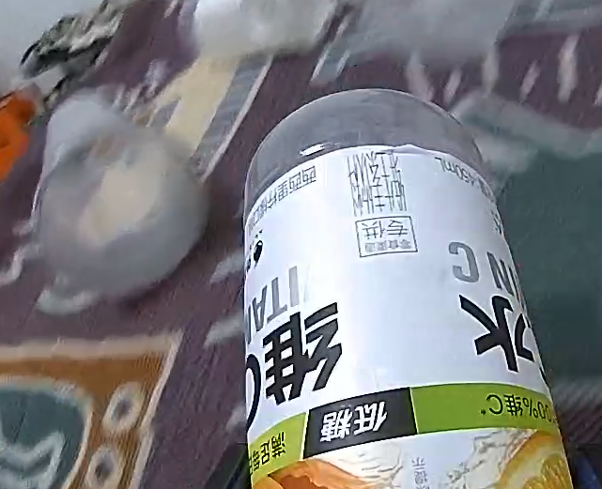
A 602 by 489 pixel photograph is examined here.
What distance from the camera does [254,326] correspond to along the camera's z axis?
114mm

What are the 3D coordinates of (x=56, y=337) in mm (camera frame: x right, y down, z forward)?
(-138, 48, 301)

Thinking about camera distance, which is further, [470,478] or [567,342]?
[567,342]

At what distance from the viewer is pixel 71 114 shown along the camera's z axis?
0.35m

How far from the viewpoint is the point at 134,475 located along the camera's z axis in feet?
0.72

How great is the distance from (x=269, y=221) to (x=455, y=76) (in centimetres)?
23.6

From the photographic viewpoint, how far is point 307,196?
0.12 m

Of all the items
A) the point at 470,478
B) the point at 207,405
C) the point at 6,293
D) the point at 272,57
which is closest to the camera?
the point at 470,478

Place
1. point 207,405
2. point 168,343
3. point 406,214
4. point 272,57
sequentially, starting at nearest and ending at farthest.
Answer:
point 406,214, point 207,405, point 168,343, point 272,57

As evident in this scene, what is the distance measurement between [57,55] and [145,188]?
1917 millimetres

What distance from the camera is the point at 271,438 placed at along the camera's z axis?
0.10 m

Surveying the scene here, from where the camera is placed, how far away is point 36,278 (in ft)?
1.15

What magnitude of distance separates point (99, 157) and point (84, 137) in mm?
12

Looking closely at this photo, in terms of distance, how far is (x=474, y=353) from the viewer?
93 mm

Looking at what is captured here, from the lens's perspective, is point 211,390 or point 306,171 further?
point 211,390

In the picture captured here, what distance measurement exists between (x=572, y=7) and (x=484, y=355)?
329mm

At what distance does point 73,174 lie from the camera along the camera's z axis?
0.25m

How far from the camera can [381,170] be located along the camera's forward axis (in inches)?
4.54

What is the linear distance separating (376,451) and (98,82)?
503 mm

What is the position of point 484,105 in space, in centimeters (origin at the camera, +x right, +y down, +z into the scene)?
(9.4, -7.5, 28.9)

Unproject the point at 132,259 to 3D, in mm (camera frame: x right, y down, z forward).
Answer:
(-85, 6, 284)

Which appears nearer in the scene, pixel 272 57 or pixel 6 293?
pixel 6 293

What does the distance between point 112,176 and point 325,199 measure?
0.18 meters
